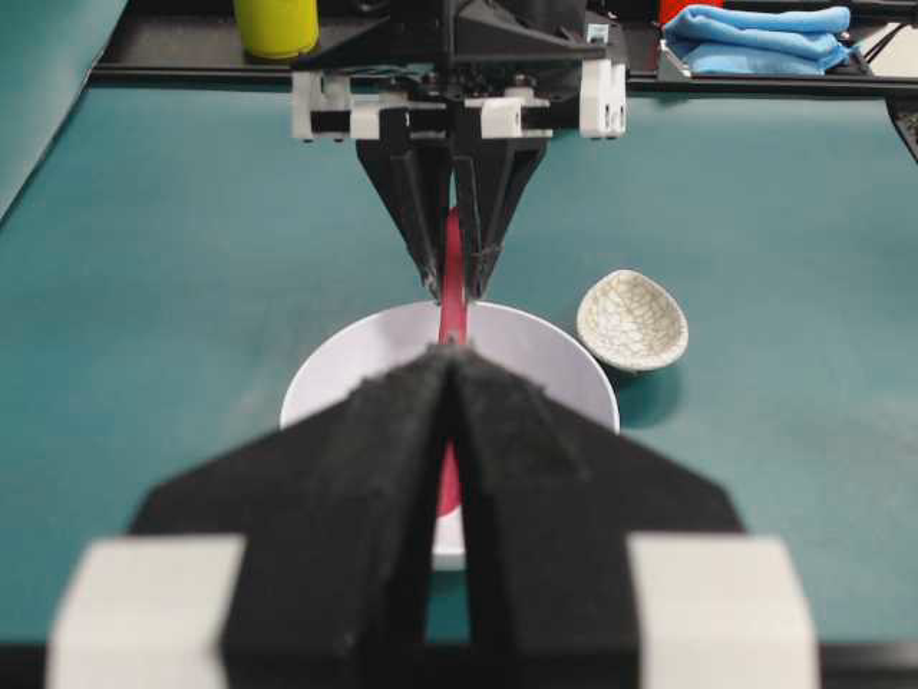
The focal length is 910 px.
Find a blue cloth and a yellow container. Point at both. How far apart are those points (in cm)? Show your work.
Blue cloth: pixel (760, 35), depth ≈ 82.2 cm
Yellow container: pixel (276, 23), depth ≈ 81.5 cm
Gap across the image ≈ 43.7 cm
Depth gap = 82.2 − 81.5 = 0.7 cm
Distance = √(gap across the image² + depth gap²) = √(43.7² + 0.7²) = 43.7 cm
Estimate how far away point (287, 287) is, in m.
0.59
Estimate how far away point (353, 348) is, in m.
0.48
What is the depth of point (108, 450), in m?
0.48
